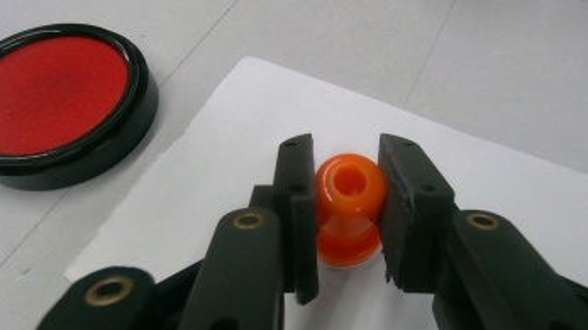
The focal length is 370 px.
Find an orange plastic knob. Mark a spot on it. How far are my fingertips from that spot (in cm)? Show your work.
Where the fingertips would meet: pixel (336, 187), depth ≈ 10.8 cm
Orange plastic knob: pixel (348, 176), depth ≈ 9.9 cm
Ahead = object depth − fingertip depth = 9.9 − 10.8 = -0.9 cm
Right of the fingertips ≈ 0.3 cm
Down from the fingertips ≈ -0.2 cm
Total distance = √(ahead² + right² + down²) = √((-0.9)² + 0.3² + (-0.2)²) = 1.0 cm
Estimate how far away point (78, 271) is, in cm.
11.2
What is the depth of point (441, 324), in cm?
8.1
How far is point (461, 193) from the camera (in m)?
0.125
